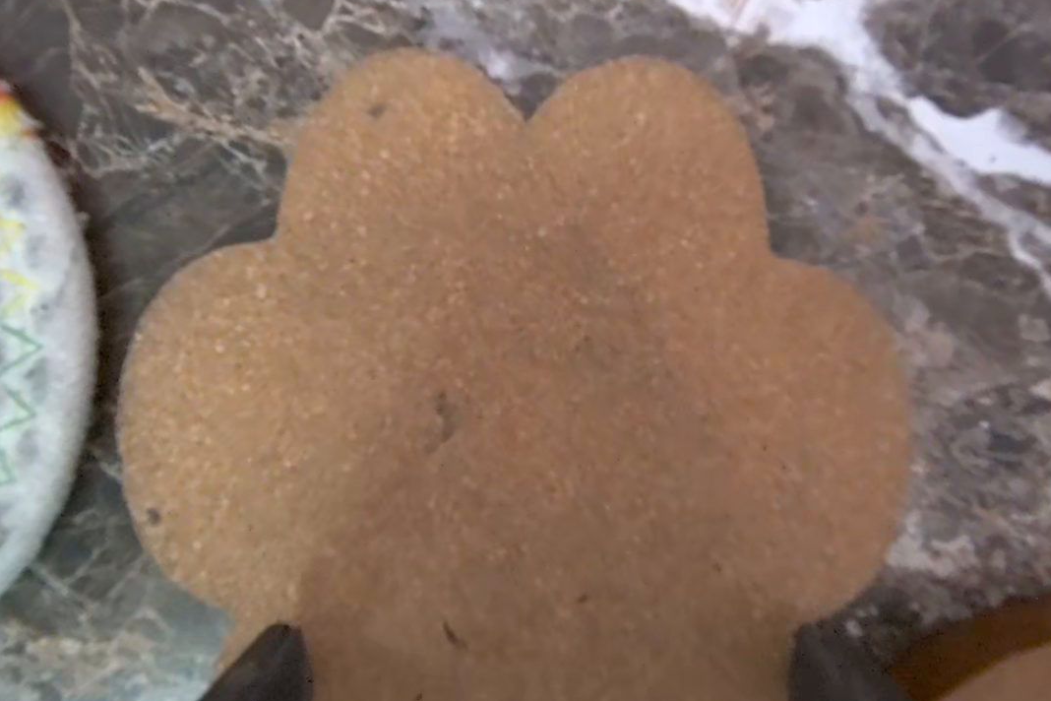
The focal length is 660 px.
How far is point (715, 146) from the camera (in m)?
0.10
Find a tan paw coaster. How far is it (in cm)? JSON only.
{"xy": [514, 435], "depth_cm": 9.8}
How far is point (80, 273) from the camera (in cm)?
10.0
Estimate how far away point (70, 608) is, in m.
0.10
